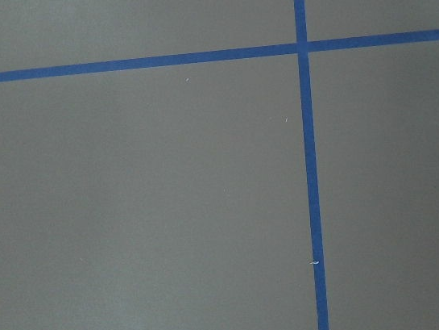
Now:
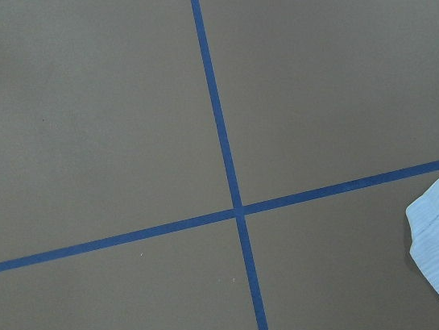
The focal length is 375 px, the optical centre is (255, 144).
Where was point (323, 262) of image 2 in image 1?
[389, 114]
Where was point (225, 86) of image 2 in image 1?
out of view
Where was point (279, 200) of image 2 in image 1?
[352, 40]
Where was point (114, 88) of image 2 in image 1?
out of view
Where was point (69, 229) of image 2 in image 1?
[109, 42]
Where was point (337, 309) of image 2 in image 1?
[396, 164]
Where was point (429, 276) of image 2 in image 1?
out of view
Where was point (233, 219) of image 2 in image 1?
[295, 55]
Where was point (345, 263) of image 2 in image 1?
[414, 118]
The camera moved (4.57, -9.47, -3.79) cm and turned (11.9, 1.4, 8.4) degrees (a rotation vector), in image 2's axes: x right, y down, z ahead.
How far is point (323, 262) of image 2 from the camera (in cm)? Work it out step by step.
Same point in image 1: (389, 114)
Lens distortion: small
With the camera's turn undone = (389, 114) rotated by (-11.9, -1.4, -8.4) degrees = (379, 173)
Shift in y = 173 − 262 = -89 px
Pixels from centre = 173 − 144 = 29 px
Depth = (focal length × move down − pixels from centre × move ahead) ÷ shift = (375 × (-9.47) − 29 × (-3.79)) ÷ (-89) = (-3551.25 − (-109.91)) ÷ (-89) = -3441.34 ÷ (-89) = 38.7 cm
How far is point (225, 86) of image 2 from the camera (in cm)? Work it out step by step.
Same point in image 1: out of view, so can't triangulate
Estimated depth ≈ 43.6 cm
